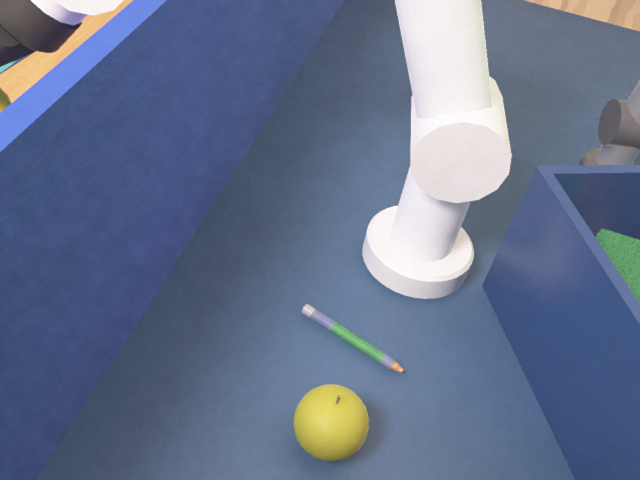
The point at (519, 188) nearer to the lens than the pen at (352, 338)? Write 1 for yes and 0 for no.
0

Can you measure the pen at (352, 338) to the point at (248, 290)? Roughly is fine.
It's about 12 cm.

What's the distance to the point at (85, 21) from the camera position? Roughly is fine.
Around 274 cm.

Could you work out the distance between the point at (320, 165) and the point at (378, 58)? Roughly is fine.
Best guess: 31 cm.

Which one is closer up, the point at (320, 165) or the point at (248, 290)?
Should be the point at (248, 290).

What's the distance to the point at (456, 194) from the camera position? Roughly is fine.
Estimated at 68 cm.

